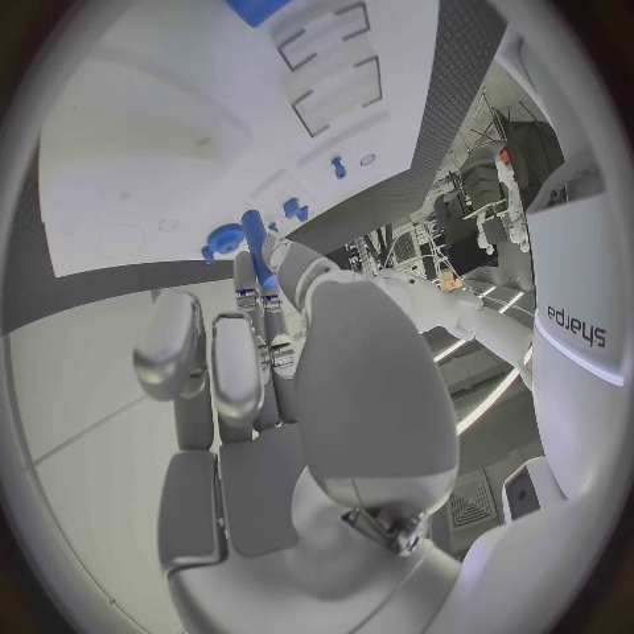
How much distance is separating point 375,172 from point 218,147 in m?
0.234

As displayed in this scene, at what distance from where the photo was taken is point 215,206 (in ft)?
0.579

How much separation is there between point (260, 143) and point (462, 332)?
0.575 meters

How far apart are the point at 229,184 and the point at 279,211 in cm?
10.9

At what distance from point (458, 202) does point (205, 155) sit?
2463mm

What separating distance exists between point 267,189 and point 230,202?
0.047m

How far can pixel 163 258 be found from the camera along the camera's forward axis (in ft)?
0.679

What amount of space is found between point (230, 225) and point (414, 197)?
47.3 centimetres

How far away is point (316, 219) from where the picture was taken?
35.2cm

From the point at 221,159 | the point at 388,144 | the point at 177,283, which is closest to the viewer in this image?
the point at 221,159

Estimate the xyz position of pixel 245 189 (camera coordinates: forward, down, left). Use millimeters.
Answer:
(176, -117, 78)

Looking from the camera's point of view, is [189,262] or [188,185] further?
[189,262]

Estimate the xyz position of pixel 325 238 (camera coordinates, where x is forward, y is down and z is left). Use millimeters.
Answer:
(494, -180, -39)

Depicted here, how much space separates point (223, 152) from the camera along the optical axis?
0.378ft

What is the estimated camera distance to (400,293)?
0.377m

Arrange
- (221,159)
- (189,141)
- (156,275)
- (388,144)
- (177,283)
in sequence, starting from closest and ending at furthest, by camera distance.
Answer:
(189,141)
(221,159)
(388,144)
(156,275)
(177,283)

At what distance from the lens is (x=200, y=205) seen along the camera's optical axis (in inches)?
6.27

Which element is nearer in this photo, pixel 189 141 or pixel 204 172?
pixel 189 141

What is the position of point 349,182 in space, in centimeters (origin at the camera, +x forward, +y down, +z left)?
(24.7, -16.9, -5.9)

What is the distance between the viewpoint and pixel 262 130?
115 mm

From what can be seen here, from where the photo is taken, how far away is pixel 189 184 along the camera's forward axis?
123mm

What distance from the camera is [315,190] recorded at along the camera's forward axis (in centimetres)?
23.9

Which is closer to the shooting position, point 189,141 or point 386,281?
point 189,141
